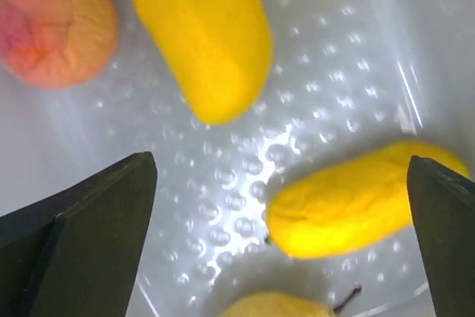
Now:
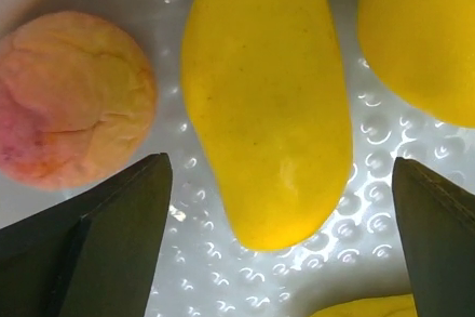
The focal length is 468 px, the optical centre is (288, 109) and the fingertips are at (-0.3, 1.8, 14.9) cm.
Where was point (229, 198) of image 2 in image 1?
[181, 78]
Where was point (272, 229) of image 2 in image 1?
[222, 103]
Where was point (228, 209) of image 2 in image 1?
[182, 89]
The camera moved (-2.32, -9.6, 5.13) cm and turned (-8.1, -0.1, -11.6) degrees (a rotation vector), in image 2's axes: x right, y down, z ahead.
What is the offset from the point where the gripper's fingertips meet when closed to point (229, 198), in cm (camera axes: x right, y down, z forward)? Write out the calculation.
Same point in image 1: (181, 78)
Lens distortion: small
Without the rotation = (181, 78) rotated by (8.1, 0.1, 11.6) degrees = (195, -11)
Parallax in y = -11 − 198 = -209 px
Pixels from centre = -11 − 109 = -120 px
Depth = (focal length × move down − pixels from centre × move ahead) ÷ parallax = (468 × (-9.6) − (-120) × 5.13) ÷ (-209) = (-4492.8 − (-615.6)) ÷ (-209) = -3877.2 ÷ (-209) = 18.6 cm
Right of the camera = (x − centre x) × depth ÷ focal length = (229 − 288) × 18.6 ÷ 468 = -2.3 cm
Down from the camera = (y − centre y) × depth ÷ focal length = (198 − 109) × 18.6 ÷ 468 = 3.5 cm
From the fingertips = (right, down, depth) − fingertips = (-2.3, 3.5, 18.6) − (-0.3, 1.8, 14.9) = (-2.0, 1.7, 3.7) cm
Between the fingers? no
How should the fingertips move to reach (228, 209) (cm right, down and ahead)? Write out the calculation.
Same point in image 1: (182, 89)
Lens distortion: small
Without the rotation = (182, 89) rotated by (8.1, 0.1, 11.6) degrees = (194, 1)
Parallax in y = 1 − 209 = -208 px
Pixels from centre = 1 − 109 = -108 px
Depth = (focal length × move down − pixels from centre × move ahead) ÷ parallax = (468 × (-9.6) − (-108) × 5.13) ÷ (-208) = (-4492.8 − (-554.04)) ÷ (-208) = -3938.76 ÷ (-208) = 18.9 cm
Right of the camera = (x − centre x) × depth ÷ focal length = (228 − 288) × 18.9 ÷ 468 = -2.4 cm
Down from the camera = (y − centre y) × depth ÷ focal length = (209 − 109) × 18.9 ÷ 468 = 4.0 cm
From the fingertips = (right, down, depth) − fingertips = (-2.4, 4.0, 18.9) − (-0.3, 1.8, 14.9) = (-2.1, 2.2, 4.0) cm
Between the fingers? no
